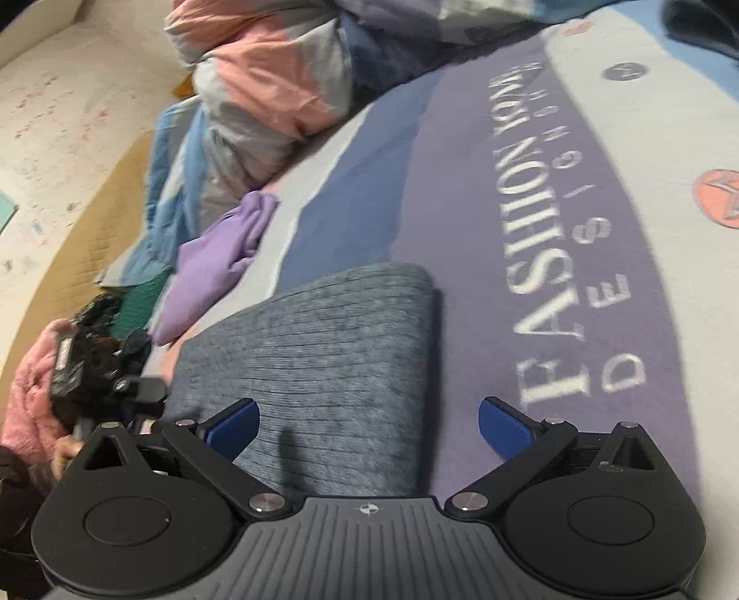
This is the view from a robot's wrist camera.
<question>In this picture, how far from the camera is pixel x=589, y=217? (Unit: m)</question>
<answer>Approximately 0.129 m.</answer>
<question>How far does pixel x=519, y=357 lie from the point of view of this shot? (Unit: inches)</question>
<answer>It's about 5.0 in away.</answer>
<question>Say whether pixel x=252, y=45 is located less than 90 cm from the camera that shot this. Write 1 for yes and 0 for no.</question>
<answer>1</answer>
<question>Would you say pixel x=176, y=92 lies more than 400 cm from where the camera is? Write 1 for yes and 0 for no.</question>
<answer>0</answer>
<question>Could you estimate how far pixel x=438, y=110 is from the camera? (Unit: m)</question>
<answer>I'd estimate 0.288 m.</answer>
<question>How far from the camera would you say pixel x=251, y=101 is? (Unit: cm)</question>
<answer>The camera is 43.3 cm from pixel x=251, y=101.</answer>
